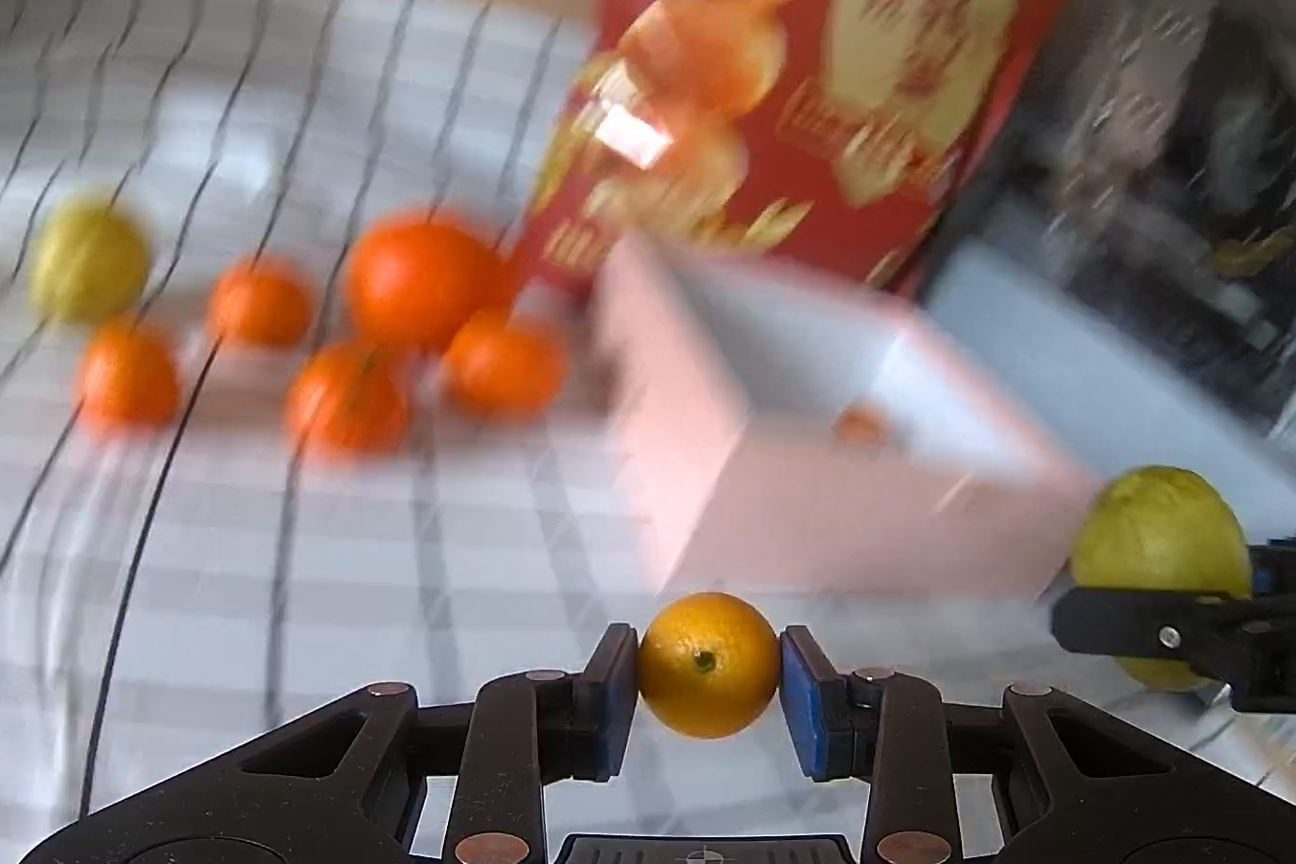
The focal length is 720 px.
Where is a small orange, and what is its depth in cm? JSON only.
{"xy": [346, 402], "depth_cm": 21.6}
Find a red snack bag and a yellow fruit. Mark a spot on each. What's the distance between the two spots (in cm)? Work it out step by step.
Red snack bag: at (814, 12), depth ~ 33.7 cm
Yellow fruit: at (707, 665), depth ~ 13.0 cm
Gap across the image ~ 29.7 cm
Depth gap = 33.7 - 13.0 = 20.7 cm
Total distance = sqrt(gap across the image**2 + depth gap**2) = sqrt(29.7**2 + 20.7**2) = 36.2 cm
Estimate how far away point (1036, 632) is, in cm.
30.8
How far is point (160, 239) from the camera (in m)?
0.283
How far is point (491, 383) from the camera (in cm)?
27.0
